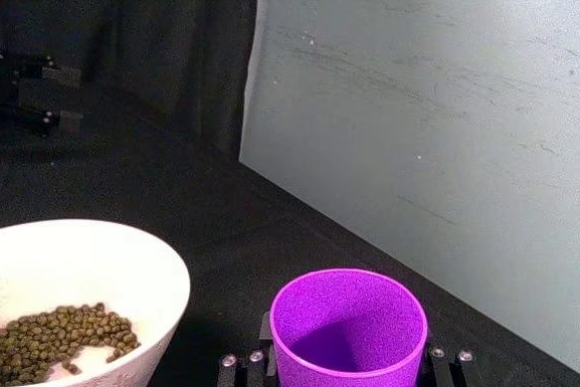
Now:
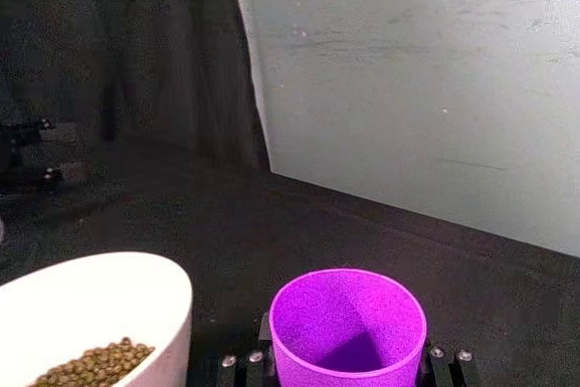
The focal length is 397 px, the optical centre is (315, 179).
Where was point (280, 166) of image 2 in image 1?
[249, 157]
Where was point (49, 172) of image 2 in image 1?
[48, 116]
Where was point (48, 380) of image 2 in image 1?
[20, 327]
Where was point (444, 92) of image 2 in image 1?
[423, 141]
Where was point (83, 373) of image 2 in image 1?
[56, 329]
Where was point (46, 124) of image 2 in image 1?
[51, 62]
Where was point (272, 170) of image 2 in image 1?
[241, 159]
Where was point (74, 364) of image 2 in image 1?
[47, 318]
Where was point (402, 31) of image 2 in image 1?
[403, 74]
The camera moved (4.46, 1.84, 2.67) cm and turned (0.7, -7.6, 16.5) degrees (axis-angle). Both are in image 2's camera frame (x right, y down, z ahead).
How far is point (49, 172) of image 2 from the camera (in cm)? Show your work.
Same point in image 1: (48, 116)
Lens distortion: small
Without the rotation = (48, 116) rotated by (-0.7, 7.6, -16.5) degrees = (113, 191)
Shift in x = 113 - 49 = 64 px
Pixels from centre = 113 - 315 = -202 px
Depth = (focal length * move right - pixels from centre * move ahead) / shift = (397 * 4.46 - (-202) * 2.67) / 64 = (1770.62 - (-539.34)) / 64 = 2309.96 / 64 = 36.1 cm
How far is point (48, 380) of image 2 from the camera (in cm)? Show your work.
Same point in image 1: (20, 327)
Lens distortion: small
Without the rotation = (20, 327) rotated by (-0.7, 7.6, -16.5) degrees = (142, 386)
Shift in x = 142 - 48 = 94 px
Pixels from centre = 142 - 315 = -173 px
Depth = (focal length * move right - pixels from centre * move ahead) / shift = (397 * 4.46 - (-173) * 2.67) / 94 = (1770.62 - (-461.91)) / 94 = 2232.53 / 94 = 23.8 cm
